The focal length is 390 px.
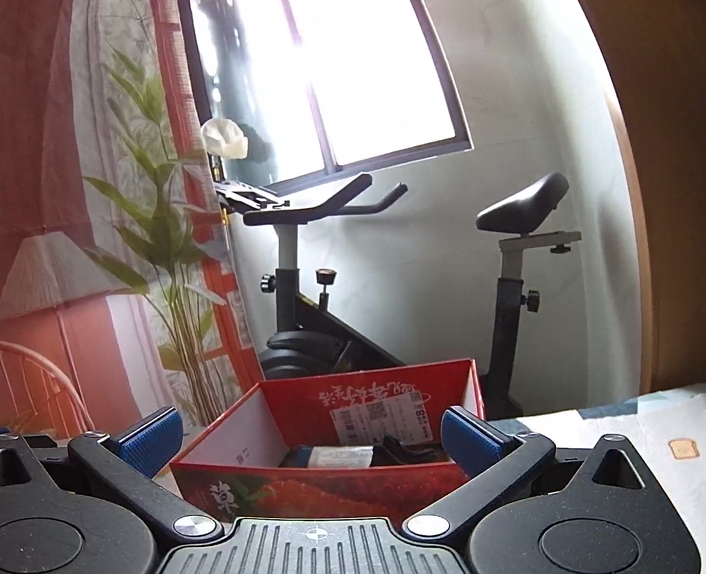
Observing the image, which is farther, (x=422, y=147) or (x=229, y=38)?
(x=229, y=38)

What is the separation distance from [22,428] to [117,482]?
0.574m

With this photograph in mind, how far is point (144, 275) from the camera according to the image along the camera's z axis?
70.0 cm

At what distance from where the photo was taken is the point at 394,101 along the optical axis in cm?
130.1

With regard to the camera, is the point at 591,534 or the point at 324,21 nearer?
the point at 591,534

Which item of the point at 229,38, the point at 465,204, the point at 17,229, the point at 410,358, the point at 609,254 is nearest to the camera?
the point at 17,229

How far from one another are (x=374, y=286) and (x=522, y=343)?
510 mm

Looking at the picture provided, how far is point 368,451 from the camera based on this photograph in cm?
44.3

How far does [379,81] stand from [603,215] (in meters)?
0.921

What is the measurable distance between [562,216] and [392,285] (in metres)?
0.576

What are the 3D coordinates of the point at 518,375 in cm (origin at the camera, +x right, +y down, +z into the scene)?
(53.4, 27.0, 117.0)

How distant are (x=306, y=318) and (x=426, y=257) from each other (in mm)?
419

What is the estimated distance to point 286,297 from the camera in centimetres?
107.0

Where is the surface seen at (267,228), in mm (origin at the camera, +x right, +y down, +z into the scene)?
(-296, -205, 1355)

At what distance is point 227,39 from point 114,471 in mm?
1878

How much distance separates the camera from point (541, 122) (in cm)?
101.2

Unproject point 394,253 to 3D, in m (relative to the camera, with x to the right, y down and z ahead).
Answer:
(0.131, -0.105, 1.243)

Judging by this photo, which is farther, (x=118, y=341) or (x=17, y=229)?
(x=118, y=341)

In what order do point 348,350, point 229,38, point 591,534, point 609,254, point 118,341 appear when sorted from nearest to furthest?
point 591,534, point 118,341, point 609,254, point 348,350, point 229,38

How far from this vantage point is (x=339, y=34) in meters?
1.296

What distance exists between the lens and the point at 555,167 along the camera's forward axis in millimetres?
1027

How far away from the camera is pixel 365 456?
17.18 inches

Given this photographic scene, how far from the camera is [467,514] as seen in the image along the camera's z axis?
0.197 feet
